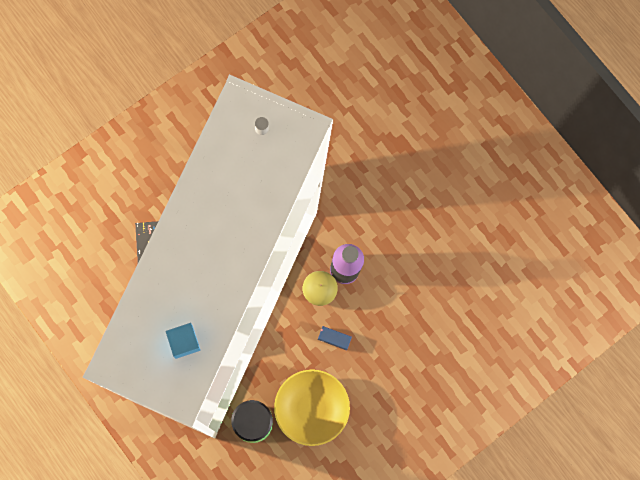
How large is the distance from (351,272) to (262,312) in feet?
0.669

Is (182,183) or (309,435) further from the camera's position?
(309,435)

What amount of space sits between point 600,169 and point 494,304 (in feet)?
1.122

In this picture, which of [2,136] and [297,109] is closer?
[297,109]

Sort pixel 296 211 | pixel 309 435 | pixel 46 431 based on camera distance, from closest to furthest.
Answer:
pixel 296 211 < pixel 309 435 < pixel 46 431

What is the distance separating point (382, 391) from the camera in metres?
2.061

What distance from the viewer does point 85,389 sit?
6.684 ft

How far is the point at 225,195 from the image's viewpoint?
1525 millimetres

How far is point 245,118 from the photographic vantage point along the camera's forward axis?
1.550m

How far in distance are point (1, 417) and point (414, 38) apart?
4.811 feet

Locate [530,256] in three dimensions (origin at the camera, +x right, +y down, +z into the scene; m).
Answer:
(0.418, 0.033, 2.129)

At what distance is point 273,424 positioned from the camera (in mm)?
2039

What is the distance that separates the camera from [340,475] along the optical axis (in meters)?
2.025

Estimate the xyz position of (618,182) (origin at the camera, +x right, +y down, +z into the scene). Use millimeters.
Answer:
(583, -112, 2096)

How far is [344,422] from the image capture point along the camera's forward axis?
6.590 feet

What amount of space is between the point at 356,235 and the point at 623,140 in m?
0.537

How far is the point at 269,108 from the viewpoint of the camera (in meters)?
1.554
